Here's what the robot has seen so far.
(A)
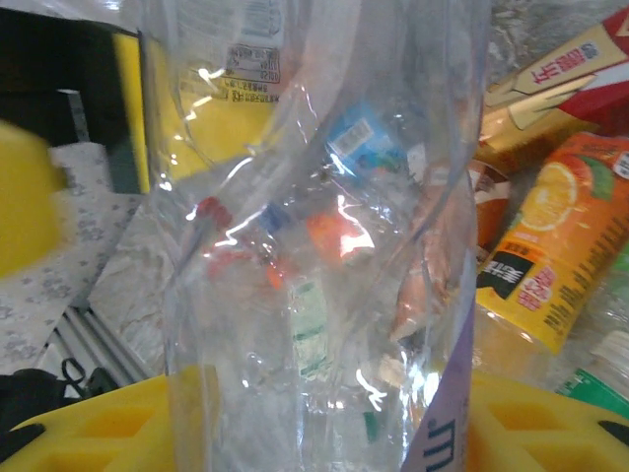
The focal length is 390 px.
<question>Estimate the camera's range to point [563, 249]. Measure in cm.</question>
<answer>21.2 centimeters</answer>
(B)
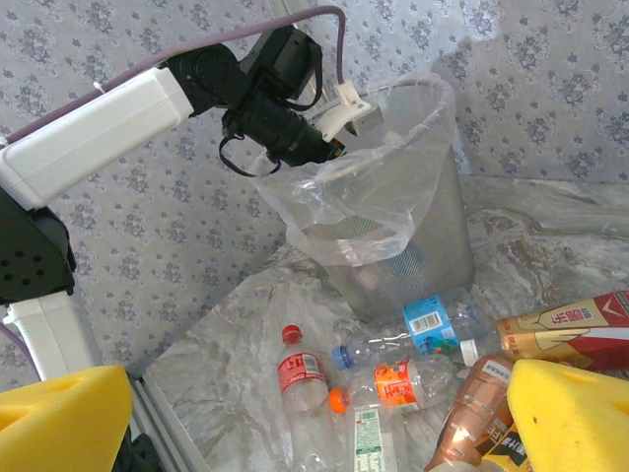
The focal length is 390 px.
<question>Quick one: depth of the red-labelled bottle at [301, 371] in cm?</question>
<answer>50.0 centimeters</answer>
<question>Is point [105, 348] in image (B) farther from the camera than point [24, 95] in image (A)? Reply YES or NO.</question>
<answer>YES</answer>
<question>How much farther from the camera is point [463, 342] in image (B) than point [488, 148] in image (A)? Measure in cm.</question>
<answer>18.0 centimeters</answer>
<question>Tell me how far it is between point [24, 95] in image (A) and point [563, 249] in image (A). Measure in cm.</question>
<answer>25.6 centimeters</answer>
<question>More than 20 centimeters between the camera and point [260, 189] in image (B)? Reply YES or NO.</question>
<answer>YES</answer>
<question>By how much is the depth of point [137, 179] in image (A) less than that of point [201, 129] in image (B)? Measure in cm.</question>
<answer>64.3 centimeters</answer>
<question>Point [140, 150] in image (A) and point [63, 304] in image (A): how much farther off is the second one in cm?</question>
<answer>53.6 centimeters</answer>
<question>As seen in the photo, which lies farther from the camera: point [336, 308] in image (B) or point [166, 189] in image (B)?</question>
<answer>point [166, 189] in image (B)</answer>
